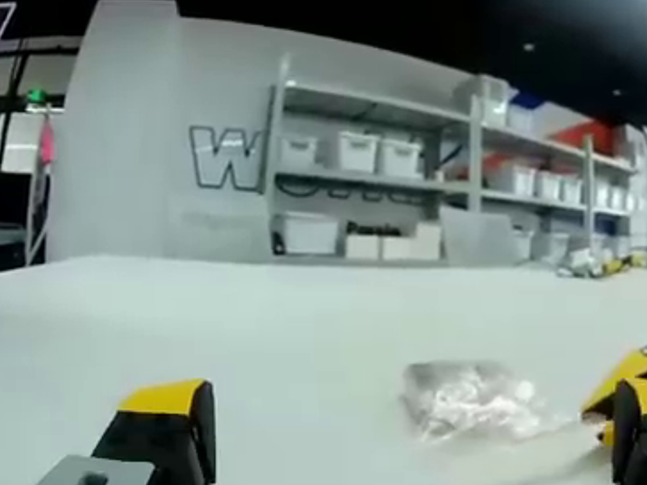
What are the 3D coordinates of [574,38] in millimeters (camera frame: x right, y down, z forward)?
(2480, -2137, 2820)

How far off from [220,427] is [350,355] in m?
0.172

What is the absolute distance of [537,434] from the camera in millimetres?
171

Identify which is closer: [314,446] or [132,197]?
[314,446]

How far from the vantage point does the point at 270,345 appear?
36.4 centimetres

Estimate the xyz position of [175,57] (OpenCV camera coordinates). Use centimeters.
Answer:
(-131.7, -146.8, 271.1)

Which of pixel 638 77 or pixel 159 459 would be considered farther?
pixel 638 77

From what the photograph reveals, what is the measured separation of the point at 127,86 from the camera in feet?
8.514

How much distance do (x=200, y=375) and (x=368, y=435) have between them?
0.139 m

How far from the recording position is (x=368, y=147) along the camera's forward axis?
2.840 metres

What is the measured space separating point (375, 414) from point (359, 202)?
2.929m

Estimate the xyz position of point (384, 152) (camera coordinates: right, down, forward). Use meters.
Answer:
(0.460, -0.700, 2.850)

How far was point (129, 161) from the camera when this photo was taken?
2610 mm

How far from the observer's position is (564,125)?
3961 mm

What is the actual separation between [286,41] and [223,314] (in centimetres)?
313.8

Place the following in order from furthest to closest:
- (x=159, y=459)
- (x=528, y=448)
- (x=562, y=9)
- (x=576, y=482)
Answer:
(x=562, y=9) → (x=528, y=448) → (x=576, y=482) → (x=159, y=459)

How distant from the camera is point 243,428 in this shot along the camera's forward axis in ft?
0.635

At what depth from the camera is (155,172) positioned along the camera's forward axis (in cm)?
267.4

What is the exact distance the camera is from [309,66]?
122.18 inches

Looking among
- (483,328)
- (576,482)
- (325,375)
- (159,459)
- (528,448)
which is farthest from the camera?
(483,328)

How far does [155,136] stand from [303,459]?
117.27 inches

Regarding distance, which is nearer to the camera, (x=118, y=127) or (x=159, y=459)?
(x=159, y=459)

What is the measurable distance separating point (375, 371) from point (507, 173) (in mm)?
3232
